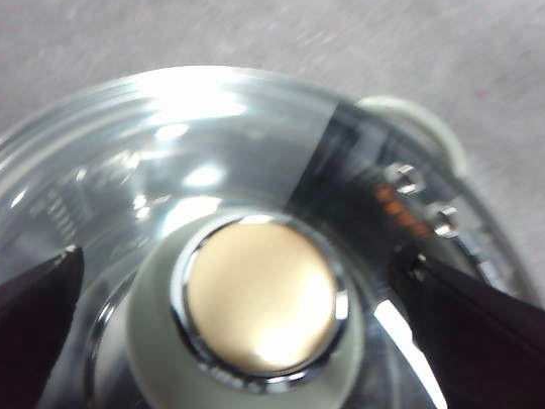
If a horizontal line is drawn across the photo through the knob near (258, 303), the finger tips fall above it.
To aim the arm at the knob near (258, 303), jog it 5 mm to the right and 6 mm down.
